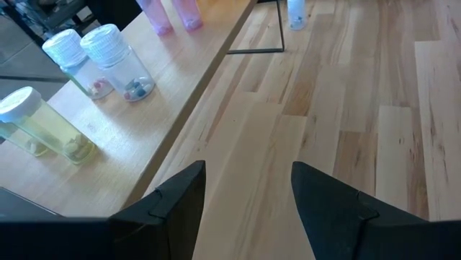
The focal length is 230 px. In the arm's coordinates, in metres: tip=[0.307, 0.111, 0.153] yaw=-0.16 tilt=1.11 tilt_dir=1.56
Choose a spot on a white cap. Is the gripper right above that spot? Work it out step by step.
White cap: at (19, 105)
Spot straight below the gripper: below the image
Gap right in the image: about -0.137 m
Gap up in the image: about 0.049 m
Image right, in the arm's axes = (cos(yaw), sin(yaw)) = (cos(-0.16), sin(-0.16)) = (0.987, -0.159)
Image up, in the arm's axes = (-sin(yaw), cos(yaw)) = (0.159, 0.987)
Move = gap right * image right + gap up * image up = -0.137 * (0.987, -0.159) + 0.049 * (0.159, 0.987) = (-0.127, 0.070) m
Target = tip + move = (0.307, 0.111) + (-0.127, 0.070) = (0.180, 0.181) m
Length of the move = sqrt((-0.127)^2 + 0.070^2) = 0.145 m
Lined up (within 0.02 m)? 0.145 >= 0.02, so no
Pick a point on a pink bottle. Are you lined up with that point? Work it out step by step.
Pink bottle: at (162, 24)
Spot straight below the gripper: below the image
Gap right in the image: about -0.104 m
Gap up in the image: about 0.233 m
Image right, in the arm's axes = (cos(yaw), sin(yaw)) = (cos(-0.16), sin(-0.16)) = (0.987, -0.159)
Image up, in the arm's axes = (-sin(yaw), cos(yaw)) = (0.159, 0.987)
Move = gap right * image right + gap up * image up = -0.104 * (0.987, -0.159) + 0.233 * (0.159, 0.987) = (-0.066, 0.247) m
Target = tip + move = (0.307, 0.111) + (-0.066, 0.247) = (0.241, 0.358) m
Length of the move = sqrt((-0.066)^2 + 0.247^2) = 0.256 m
Lined up (within 0.02 m)? 0.256 >= 0.02, so no
